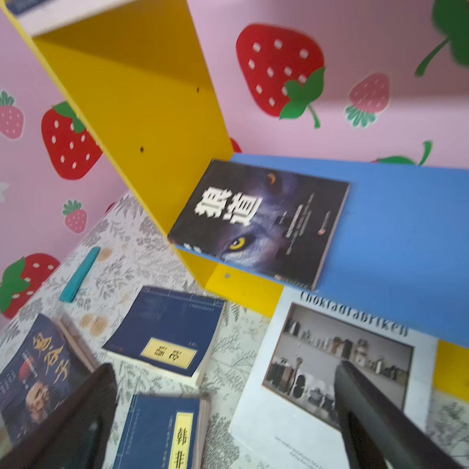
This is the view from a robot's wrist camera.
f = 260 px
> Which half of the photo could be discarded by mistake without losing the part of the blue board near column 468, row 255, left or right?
Left
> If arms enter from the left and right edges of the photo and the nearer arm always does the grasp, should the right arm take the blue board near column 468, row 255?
Yes
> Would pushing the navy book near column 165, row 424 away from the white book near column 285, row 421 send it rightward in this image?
No
